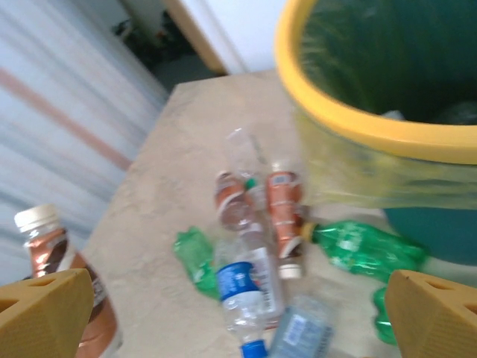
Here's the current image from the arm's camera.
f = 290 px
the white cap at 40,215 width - 1.8 centimetres
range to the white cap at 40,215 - 27.5 centimetres
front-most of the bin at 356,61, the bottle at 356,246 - the bin
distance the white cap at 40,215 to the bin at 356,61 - 35.4 centimetres
